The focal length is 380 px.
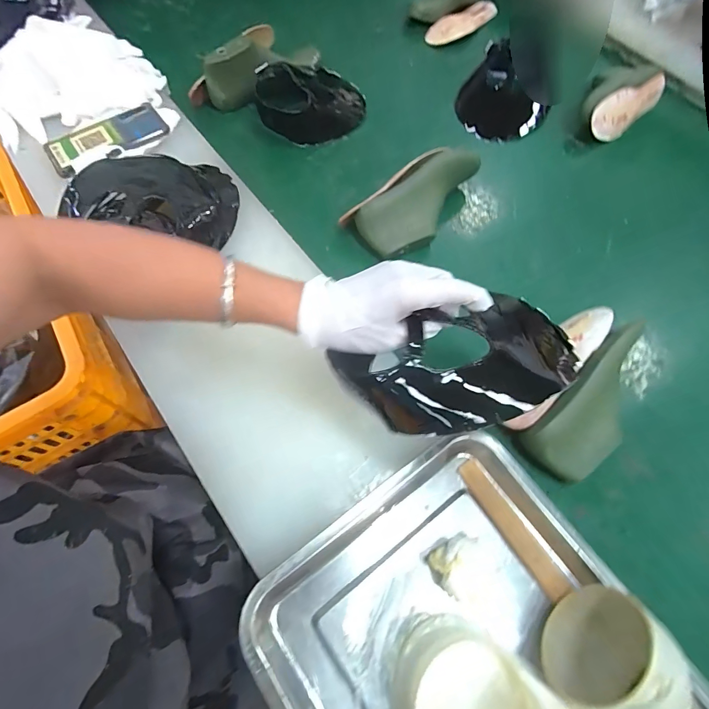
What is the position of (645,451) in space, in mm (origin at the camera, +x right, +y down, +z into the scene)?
(348, 116, 458)

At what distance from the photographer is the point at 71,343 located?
1.441 feet

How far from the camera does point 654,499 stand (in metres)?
0.44

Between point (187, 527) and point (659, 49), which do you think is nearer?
point (187, 527)

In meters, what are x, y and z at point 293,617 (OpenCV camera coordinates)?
(-0.053, 0.228, 0.333)

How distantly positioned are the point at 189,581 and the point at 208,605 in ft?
0.10

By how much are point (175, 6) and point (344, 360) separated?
98.5cm

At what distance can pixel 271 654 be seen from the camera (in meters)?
0.31

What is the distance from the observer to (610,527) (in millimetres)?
423

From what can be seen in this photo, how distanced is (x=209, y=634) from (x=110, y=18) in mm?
1110

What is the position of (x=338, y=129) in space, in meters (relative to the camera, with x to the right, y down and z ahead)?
(-0.028, -0.390, 0.664)

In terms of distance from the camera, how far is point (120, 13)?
794 mm

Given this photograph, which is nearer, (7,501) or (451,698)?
(7,501)

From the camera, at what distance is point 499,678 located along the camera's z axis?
301mm

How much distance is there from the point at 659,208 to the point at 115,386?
891mm

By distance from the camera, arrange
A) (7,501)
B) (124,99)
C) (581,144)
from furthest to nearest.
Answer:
(581,144)
(124,99)
(7,501)

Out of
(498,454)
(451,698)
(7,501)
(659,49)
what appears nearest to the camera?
(7,501)

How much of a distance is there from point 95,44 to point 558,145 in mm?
767

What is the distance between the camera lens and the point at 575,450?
422 mm

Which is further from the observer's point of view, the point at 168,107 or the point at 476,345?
the point at 168,107

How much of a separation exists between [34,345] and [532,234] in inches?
29.07

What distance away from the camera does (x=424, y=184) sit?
54.3 cm

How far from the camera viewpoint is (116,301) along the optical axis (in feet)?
0.92
